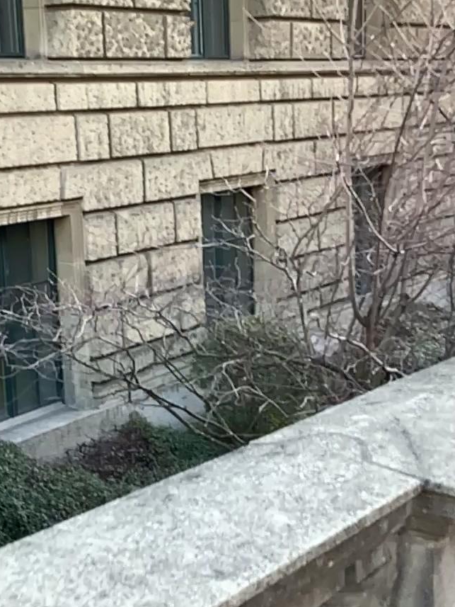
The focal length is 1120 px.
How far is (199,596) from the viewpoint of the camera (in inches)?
53.1

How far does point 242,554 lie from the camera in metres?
1.48

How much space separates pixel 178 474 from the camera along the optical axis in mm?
1780

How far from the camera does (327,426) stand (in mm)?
2063
